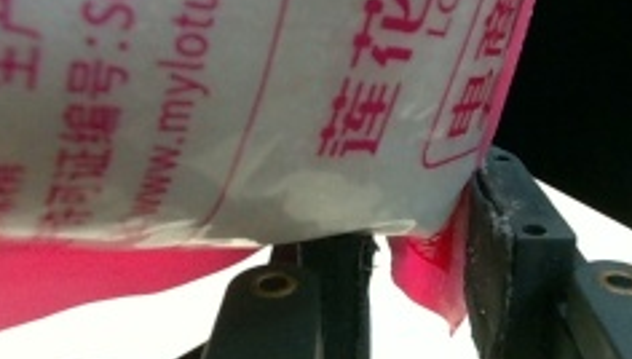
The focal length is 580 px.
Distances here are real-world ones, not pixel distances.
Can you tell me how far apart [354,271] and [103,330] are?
0.453 ft

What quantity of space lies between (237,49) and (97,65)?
0.01 metres

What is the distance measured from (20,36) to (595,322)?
63 mm

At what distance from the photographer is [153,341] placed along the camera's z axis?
0.633 feet

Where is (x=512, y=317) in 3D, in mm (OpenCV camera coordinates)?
(26, 18, 76)

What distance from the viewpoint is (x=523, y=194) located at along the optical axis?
83mm

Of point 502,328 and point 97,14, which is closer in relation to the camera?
point 97,14

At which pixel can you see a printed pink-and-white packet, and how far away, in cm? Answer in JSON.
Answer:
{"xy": [129, 30], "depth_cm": 4.8}

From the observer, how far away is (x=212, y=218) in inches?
2.60

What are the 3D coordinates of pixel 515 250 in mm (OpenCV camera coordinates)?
(25, 9, 72)

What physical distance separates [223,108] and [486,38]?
3.4 centimetres

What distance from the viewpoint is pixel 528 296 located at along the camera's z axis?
0.07 metres

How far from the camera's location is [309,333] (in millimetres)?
63

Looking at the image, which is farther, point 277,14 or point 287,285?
point 287,285

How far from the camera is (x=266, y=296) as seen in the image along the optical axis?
7.0cm

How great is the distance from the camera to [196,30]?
0.05 meters

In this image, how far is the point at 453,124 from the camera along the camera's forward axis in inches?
2.92
